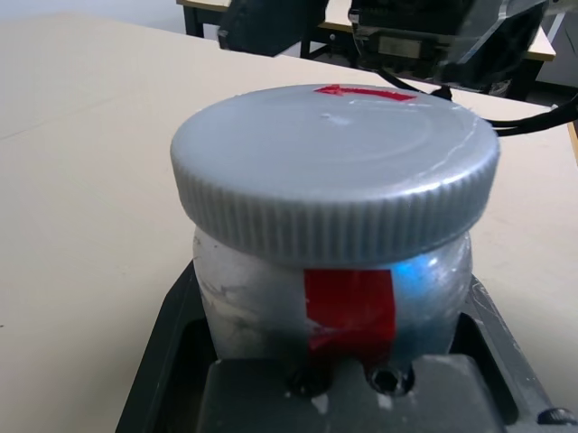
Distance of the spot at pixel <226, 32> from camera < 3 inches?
No
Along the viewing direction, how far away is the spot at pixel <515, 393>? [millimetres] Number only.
62
